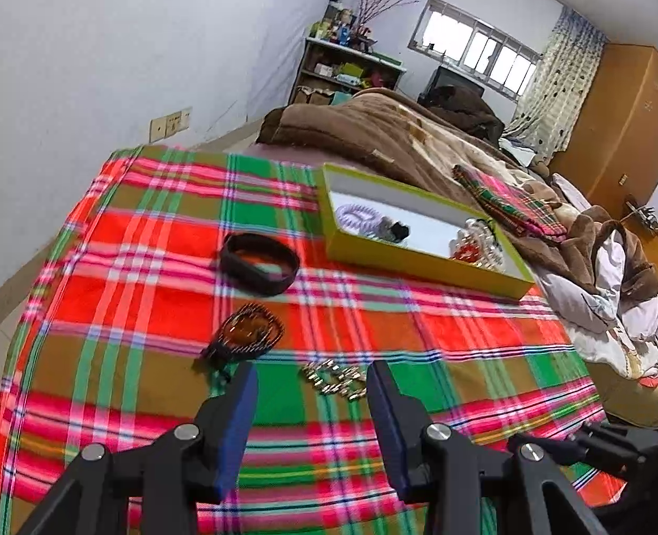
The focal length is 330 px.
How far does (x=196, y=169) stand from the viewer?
346mm

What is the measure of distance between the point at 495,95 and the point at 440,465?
2.925 metres

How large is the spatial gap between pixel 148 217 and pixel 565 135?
296.9 cm

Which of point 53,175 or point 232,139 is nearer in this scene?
point 53,175

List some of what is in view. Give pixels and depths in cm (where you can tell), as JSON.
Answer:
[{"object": "brown blanket", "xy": [399, 134], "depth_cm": 72.5}, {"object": "dark beaded bracelet", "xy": [245, 332]}, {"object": "pale metal chain", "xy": [335, 379]}, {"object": "yellow-green box", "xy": [421, 260], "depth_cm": 30.8}, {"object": "black band", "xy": [258, 263]}, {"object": "red-green plaid cloth", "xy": [368, 456], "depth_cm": 17.1}]

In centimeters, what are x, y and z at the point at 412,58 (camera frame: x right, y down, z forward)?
(69.6, -170.9, 218.9)

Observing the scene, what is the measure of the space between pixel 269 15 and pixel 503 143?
1969 millimetres

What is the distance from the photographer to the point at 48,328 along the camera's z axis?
148 millimetres

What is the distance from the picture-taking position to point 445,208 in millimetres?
450

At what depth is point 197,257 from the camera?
24.4 cm

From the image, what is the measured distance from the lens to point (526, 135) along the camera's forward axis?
7.277 feet

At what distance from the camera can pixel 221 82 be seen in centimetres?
123.6

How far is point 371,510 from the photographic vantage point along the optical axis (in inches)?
5.63

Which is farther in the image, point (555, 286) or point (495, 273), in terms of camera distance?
point (555, 286)

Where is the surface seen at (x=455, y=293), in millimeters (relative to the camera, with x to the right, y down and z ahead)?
(137, 27, 332)

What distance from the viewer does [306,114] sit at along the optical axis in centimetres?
55.4

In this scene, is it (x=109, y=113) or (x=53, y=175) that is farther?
(x=109, y=113)

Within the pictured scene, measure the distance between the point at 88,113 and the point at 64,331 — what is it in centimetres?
82.2
